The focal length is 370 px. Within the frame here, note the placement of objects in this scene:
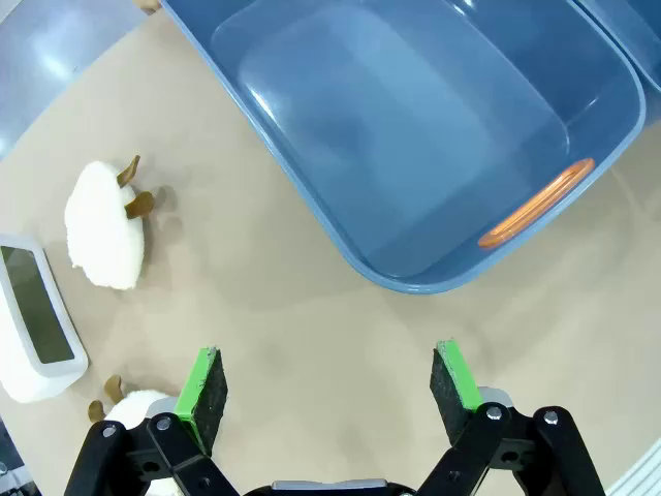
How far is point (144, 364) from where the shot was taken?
26.6cm

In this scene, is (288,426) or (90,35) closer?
(288,426)

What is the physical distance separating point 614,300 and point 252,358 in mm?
283

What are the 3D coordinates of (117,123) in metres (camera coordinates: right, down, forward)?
(-0.209, -0.136, 0.292)

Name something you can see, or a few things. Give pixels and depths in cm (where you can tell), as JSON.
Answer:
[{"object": "plush", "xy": [103, 222], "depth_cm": 25.1}, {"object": "clock", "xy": [37, 314], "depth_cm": 23.5}, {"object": "basket", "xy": [413, 281]}]

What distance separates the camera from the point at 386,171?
263 millimetres

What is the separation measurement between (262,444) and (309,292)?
119 mm

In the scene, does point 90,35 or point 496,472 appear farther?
point 90,35

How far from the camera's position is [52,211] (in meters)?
0.29

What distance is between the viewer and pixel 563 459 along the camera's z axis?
0.07 meters

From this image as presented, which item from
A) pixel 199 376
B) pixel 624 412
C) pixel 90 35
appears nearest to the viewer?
pixel 199 376

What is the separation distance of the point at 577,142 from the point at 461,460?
26.5cm

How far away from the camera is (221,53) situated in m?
0.29

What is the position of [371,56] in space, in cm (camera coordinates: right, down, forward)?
(2.8, -17.5, 27.4)

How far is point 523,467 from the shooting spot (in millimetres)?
93

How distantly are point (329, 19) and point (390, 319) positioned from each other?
0.26m

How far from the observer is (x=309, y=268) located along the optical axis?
0.26 metres

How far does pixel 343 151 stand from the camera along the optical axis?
0.27 metres
